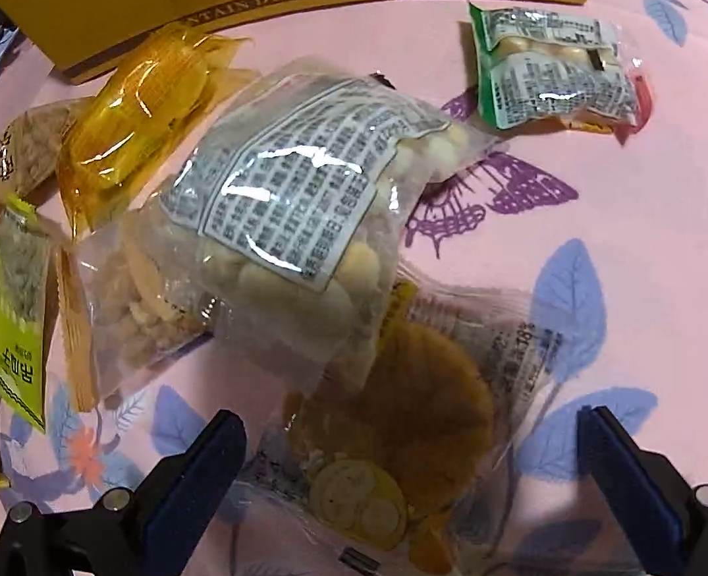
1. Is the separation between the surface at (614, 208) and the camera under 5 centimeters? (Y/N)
N.
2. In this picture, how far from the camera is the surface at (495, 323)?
~11.6 centimeters.
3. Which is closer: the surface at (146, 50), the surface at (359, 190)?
The surface at (359, 190).
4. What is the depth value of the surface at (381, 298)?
~9.3 centimeters.
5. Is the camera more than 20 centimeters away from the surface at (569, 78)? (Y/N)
N.
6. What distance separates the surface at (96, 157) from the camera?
~14.2 centimeters.
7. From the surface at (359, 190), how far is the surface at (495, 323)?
~5.9 centimeters.
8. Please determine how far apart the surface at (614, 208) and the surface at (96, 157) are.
~20.4 centimeters.
